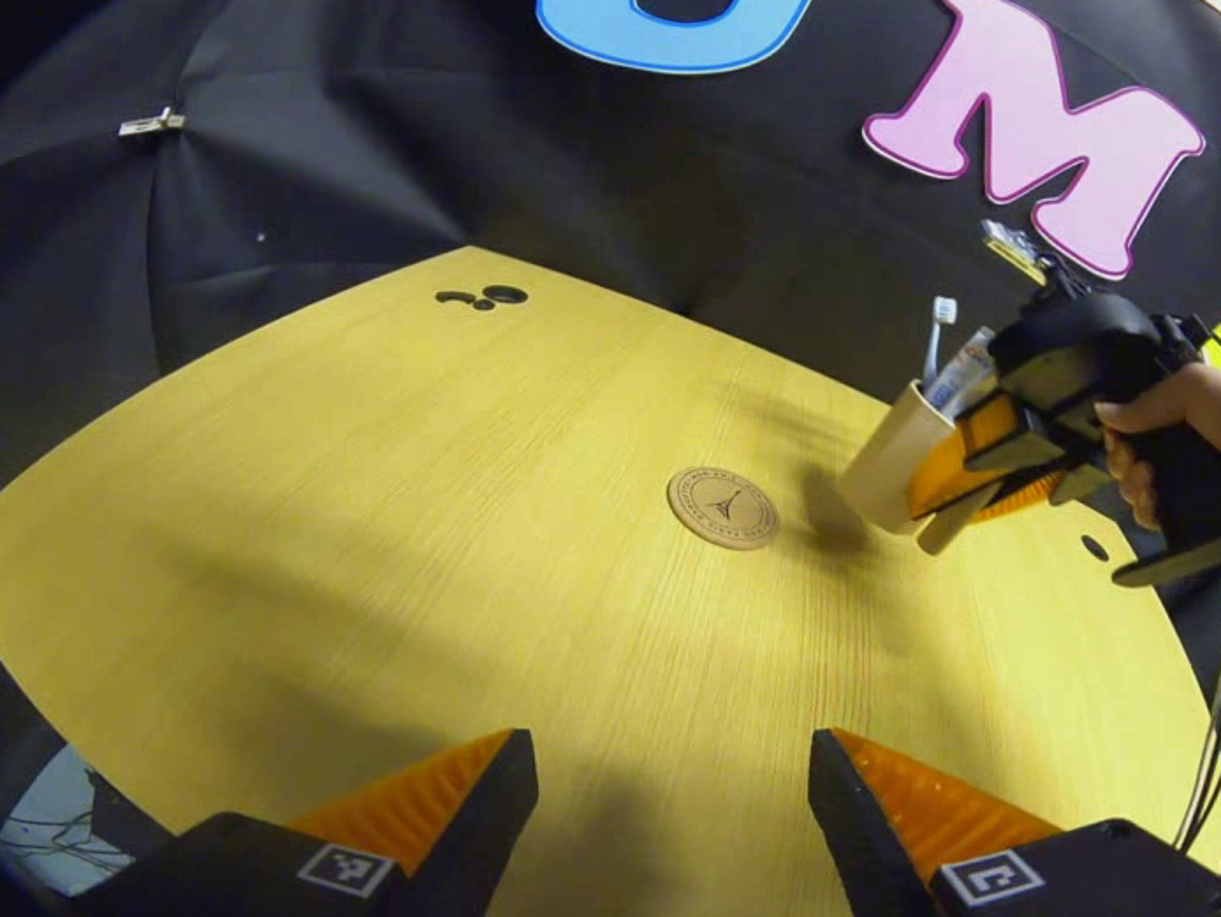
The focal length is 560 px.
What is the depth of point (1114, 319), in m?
0.212
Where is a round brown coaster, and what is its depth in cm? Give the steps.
Pixel: (722, 507)
Opposite edges: (669, 481), (774, 534)
Apparent size = √((774 − 669)² + (534 − 481)²) = 118 px
Physical size ≈ 9.3 cm
Depth = focal length × physical size ÷ apparent size = 560 × 9.3 ÷ 118 = 44.1 cm
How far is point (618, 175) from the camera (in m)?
0.564
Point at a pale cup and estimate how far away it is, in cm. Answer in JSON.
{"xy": [887, 454], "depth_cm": 40.4}
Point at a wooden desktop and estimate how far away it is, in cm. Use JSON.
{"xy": [474, 586], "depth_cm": 29.0}
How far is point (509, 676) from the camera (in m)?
0.255
